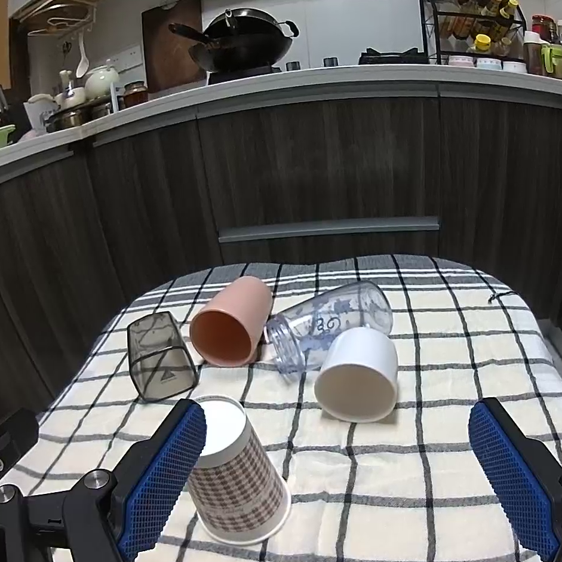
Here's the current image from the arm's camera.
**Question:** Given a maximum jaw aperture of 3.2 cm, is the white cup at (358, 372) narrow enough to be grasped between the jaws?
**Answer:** No

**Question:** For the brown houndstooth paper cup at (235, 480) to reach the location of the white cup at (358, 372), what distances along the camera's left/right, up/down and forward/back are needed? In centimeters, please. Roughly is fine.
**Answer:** Right by 8 cm / up by 5 cm / forward by 9 cm

